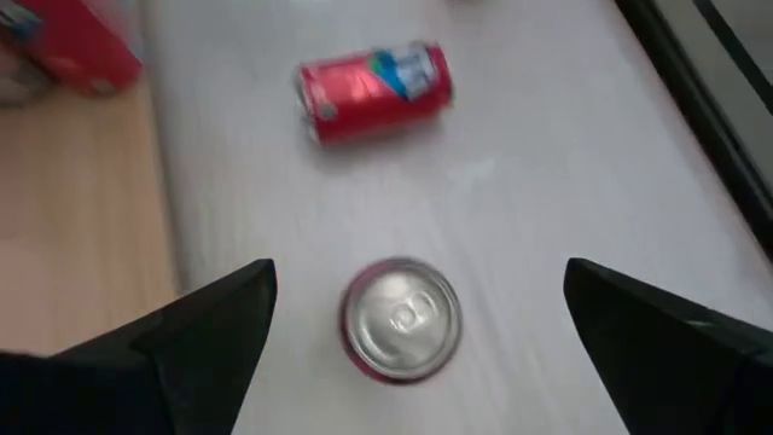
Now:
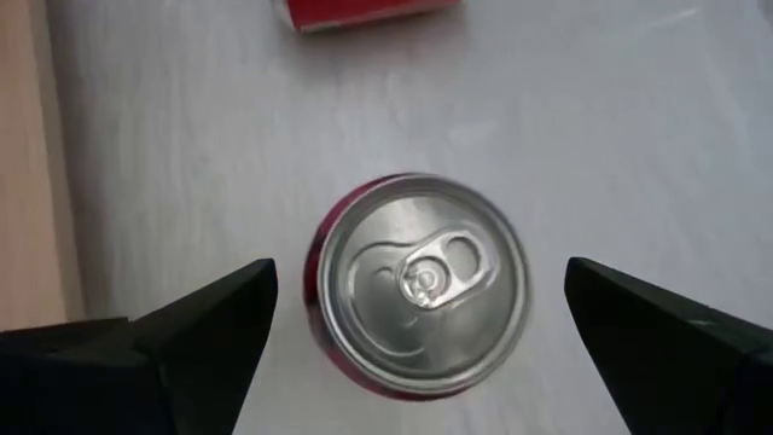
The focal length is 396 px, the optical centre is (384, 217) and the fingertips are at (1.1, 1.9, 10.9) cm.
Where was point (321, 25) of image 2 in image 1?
[338, 143]
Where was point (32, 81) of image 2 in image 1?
[156, 195]
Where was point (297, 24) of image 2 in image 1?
[323, 143]
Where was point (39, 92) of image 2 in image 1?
[161, 201]
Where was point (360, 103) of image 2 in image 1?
[368, 184]
